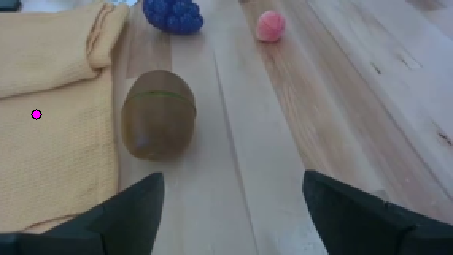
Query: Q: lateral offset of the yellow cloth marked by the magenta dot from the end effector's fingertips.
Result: left: 6.4 inches
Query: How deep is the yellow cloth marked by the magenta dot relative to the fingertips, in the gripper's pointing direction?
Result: 4.4 inches
